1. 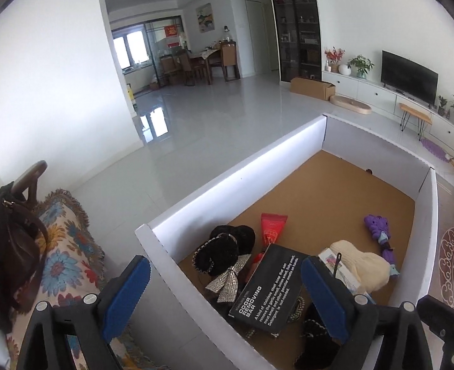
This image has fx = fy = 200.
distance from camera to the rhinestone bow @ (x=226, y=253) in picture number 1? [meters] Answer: 0.229 m.
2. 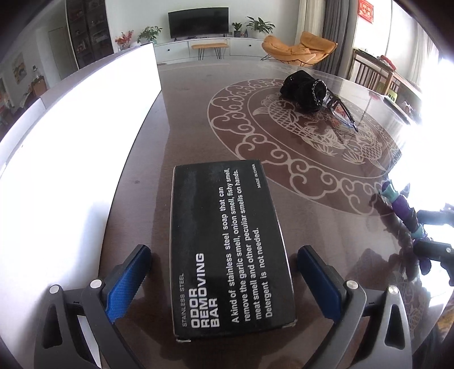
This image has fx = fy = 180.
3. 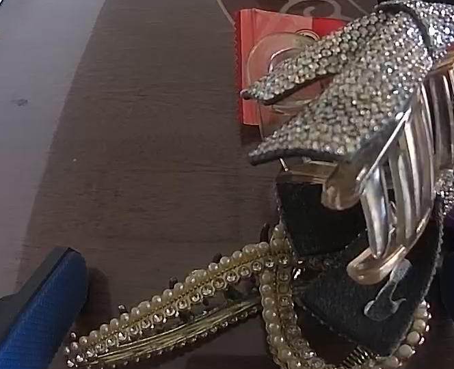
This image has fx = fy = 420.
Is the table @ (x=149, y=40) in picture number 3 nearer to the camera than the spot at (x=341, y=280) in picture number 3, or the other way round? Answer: The spot at (x=341, y=280) in picture number 3.
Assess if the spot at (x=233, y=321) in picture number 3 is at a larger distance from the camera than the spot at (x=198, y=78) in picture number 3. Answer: No.
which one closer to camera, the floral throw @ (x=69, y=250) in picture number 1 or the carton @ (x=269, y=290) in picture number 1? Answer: The carton.
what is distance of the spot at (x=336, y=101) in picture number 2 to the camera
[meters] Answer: 0.215 m.
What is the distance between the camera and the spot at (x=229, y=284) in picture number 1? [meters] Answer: 0.196 m.
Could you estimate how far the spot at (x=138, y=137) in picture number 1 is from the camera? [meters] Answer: 1.806 m.
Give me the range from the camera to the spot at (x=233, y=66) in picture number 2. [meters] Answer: 0.358 m.
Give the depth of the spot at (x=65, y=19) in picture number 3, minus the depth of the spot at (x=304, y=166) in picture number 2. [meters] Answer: 0.039 m.
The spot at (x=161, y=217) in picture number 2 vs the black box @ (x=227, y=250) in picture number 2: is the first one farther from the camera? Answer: Yes.
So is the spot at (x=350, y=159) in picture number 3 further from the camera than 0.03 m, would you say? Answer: Yes.
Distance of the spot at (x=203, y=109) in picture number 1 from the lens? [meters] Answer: 2.503 m.
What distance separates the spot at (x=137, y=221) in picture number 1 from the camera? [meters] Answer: 1.121 m.
